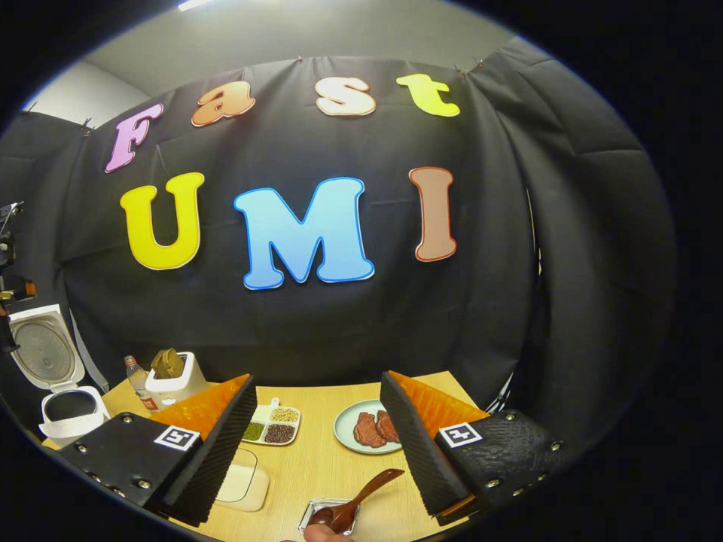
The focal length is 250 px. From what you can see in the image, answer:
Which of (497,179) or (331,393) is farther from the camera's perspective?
(497,179)

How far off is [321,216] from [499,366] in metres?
0.802

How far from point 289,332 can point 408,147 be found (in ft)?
2.364

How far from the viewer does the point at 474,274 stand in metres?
0.712

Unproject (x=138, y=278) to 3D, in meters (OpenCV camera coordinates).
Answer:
(-0.705, 0.023, 0.539)

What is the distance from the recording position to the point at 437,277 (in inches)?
27.50

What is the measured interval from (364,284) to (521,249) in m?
0.542

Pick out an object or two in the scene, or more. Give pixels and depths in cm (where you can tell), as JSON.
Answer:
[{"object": "brown wooden spoon", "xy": [355, 500]}, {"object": "flat clear box", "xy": [240, 482]}, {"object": "bottle", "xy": [136, 379], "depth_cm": 34.2}, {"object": "wooden table", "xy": [323, 467]}, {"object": "small shiny holder", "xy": [310, 510]}, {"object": "rice cooker", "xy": [59, 376]}]

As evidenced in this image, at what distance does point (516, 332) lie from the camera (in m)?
0.685

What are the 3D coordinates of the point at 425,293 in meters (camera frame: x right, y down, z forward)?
(0.191, 0.075, 0.697)

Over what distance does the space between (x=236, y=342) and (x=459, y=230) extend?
2.514 feet

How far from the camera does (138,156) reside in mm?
492

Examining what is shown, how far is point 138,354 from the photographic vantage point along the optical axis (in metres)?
0.546

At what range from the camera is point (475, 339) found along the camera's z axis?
0.712 metres

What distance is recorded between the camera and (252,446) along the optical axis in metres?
0.364

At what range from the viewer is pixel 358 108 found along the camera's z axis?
2.085ft
